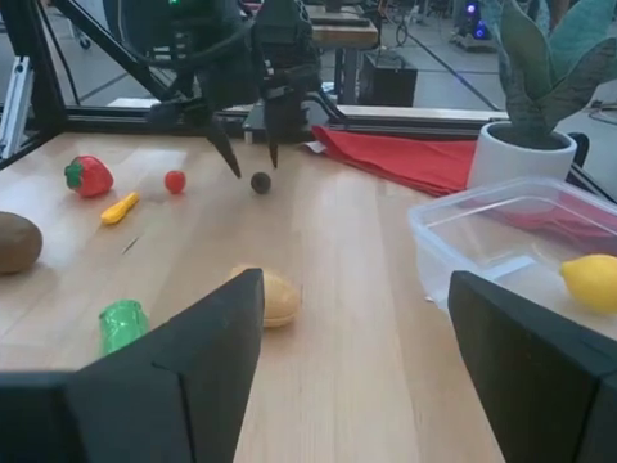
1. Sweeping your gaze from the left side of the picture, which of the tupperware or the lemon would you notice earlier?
the tupperware
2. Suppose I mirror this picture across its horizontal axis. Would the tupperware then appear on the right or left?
right
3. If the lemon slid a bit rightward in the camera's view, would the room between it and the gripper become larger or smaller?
larger
